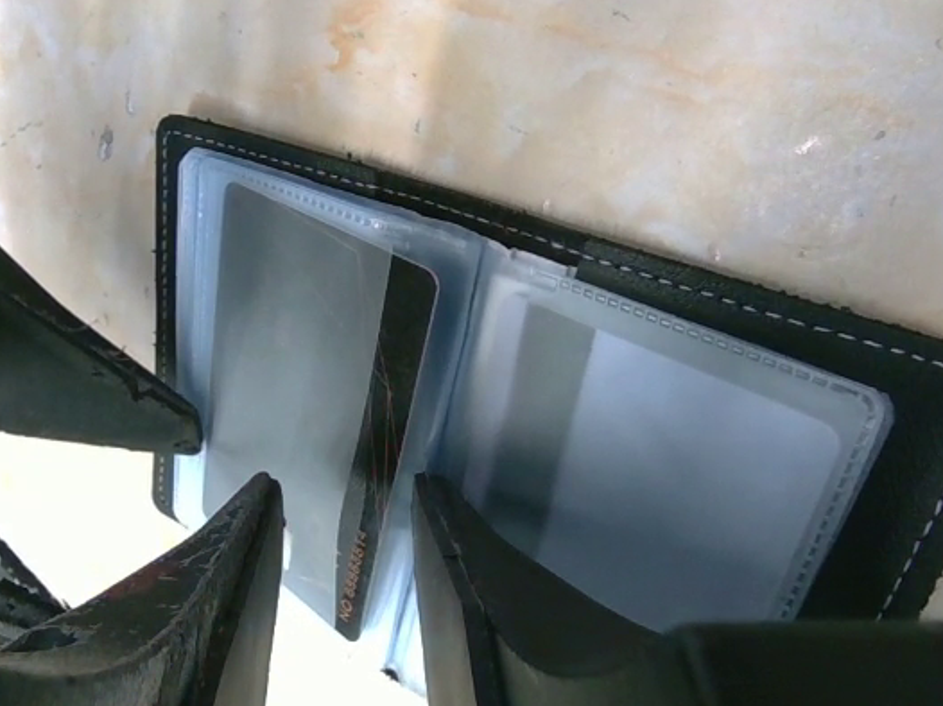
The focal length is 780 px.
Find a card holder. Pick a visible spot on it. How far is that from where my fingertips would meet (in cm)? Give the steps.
Where the fingertips would meet: at (351, 488), depth: about 14.9 cm
Card holder: at (726, 447), depth: about 11.0 cm
Ahead = object depth - fingertip depth = 11.0 - 14.9 = -3.9 cm
Right of the fingertips: about 5.5 cm
Down from the fingertips: about -1.1 cm
Straight-line distance = sqrt(ahead^2 + right^2 + down^2) = sqrt((-3.9)^2 + 5.5^2 + (-1.1)^2) = 6.8 cm
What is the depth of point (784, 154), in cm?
10.3
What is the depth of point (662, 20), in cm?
10.9
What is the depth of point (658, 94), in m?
0.11
